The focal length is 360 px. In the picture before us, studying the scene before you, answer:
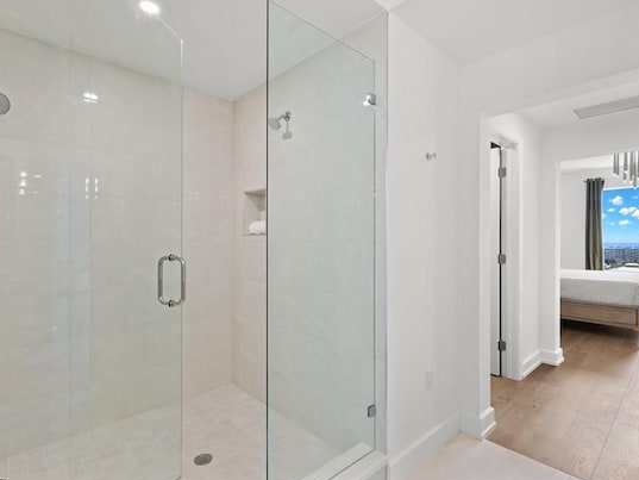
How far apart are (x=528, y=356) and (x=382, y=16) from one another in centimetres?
322

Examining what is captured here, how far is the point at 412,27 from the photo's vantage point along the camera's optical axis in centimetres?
201

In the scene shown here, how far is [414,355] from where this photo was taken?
205 cm

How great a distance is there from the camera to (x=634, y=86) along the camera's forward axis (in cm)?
286

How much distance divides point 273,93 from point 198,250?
1.59 meters

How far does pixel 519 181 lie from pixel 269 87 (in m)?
2.73

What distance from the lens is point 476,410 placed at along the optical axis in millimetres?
2329

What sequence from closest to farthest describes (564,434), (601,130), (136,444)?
1. (136,444)
2. (564,434)
3. (601,130)

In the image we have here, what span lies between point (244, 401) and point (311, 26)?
8.14 ft

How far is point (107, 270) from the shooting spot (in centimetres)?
196

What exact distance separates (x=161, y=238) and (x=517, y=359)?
10.2ft

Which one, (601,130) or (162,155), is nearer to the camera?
(162,155)

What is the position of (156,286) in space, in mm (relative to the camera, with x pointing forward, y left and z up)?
(2069, 957, -272)

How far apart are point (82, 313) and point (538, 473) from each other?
2.60 metres

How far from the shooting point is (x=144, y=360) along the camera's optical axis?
208 cm

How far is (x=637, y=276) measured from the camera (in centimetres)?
465

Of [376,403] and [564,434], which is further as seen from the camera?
[564,434]

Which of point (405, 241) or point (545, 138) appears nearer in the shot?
point (405, 241)

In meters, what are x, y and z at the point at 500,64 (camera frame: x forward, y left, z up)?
(2.28, -1.11, 1.07)

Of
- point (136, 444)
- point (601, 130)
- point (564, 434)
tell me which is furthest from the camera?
point (601, 130)

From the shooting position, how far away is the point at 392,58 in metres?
1.91

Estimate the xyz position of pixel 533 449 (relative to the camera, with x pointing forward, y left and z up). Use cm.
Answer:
(217, -126, -124)

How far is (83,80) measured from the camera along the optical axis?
6.17 ft
